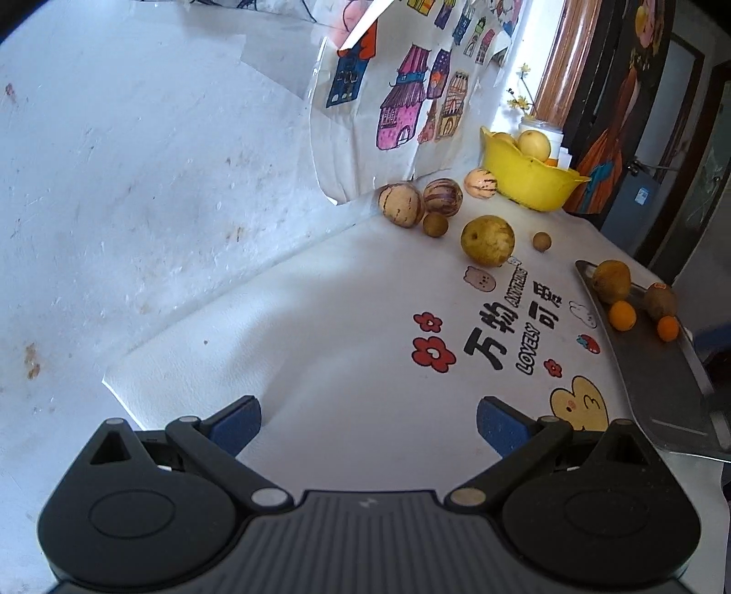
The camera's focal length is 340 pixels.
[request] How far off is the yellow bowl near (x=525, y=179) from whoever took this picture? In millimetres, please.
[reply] 476
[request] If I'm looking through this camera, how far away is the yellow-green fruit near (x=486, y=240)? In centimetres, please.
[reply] 28.8
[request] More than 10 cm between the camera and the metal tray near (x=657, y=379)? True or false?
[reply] true
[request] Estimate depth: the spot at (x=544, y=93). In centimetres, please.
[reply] 50.3
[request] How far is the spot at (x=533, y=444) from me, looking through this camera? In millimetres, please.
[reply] 80
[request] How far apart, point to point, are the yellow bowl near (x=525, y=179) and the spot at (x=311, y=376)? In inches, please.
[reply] 19.0
